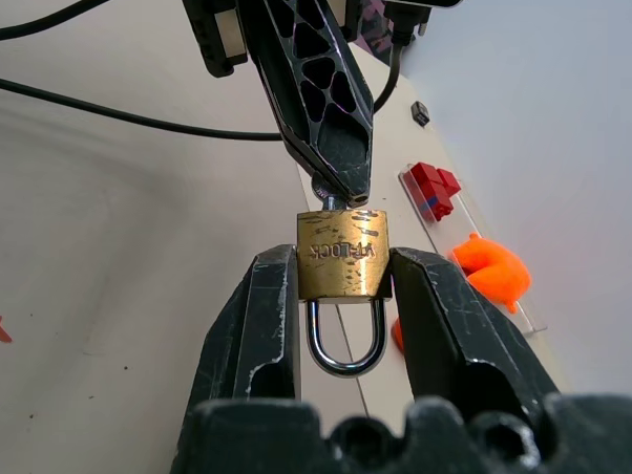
- the brass padlock @ (344, 267) to the spot at pixel (269, 264) straight line: 0.9 inches.
- the brass padlock @ (344, 267) depth from viewpoint: 4.2 inches.
- larger camera distance the spot at pixel (561, 187) or the spot at pixel (143, 271): The spot at pixel (561, 187).
- nearer item, the spot at pixel (41, 307) vs the spot at pixel (19, 144): The spot at pixel (41, 307).
